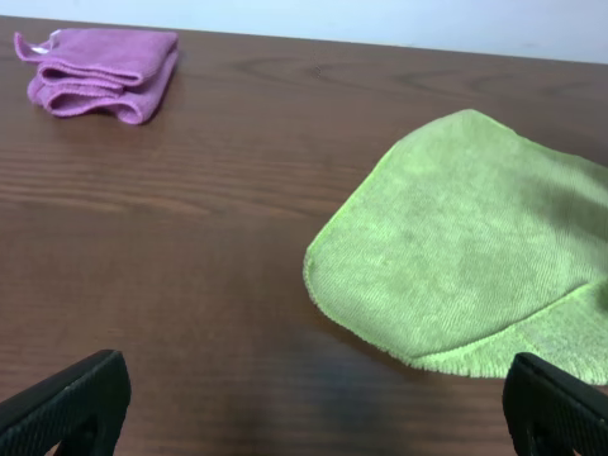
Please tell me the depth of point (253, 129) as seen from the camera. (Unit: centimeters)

It's about 40.3 cm away.

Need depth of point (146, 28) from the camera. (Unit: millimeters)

Somewhere near 561 mm.

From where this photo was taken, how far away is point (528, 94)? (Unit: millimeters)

Looks like 511 mm.

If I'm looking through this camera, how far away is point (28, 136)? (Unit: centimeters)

36.7 cm, roughly.

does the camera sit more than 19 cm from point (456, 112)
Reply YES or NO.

YES

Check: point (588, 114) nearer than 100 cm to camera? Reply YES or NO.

YES

